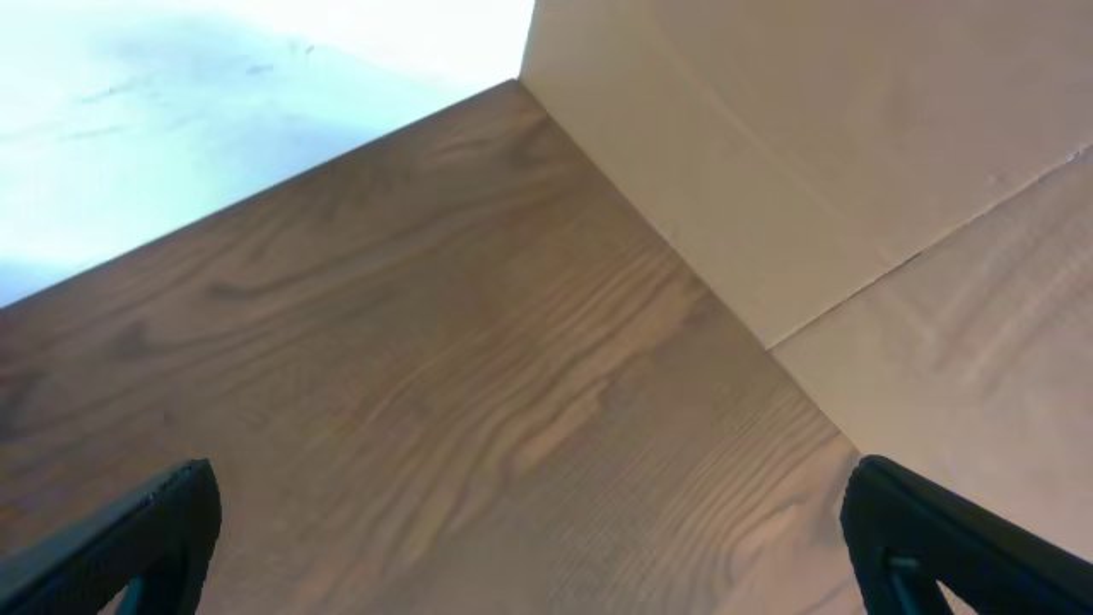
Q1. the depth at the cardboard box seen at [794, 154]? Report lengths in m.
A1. 0.403 metres

